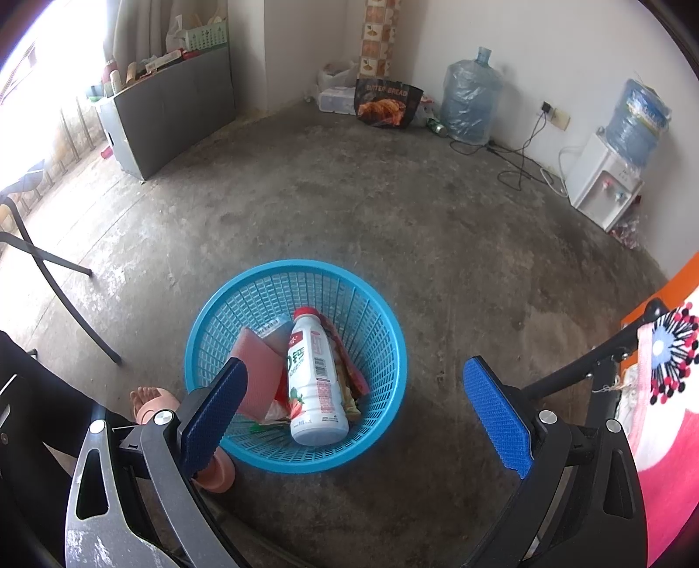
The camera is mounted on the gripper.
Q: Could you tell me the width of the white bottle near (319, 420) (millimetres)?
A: 54
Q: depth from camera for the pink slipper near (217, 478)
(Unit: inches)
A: 11.8
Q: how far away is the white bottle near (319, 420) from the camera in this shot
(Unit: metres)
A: 0.240
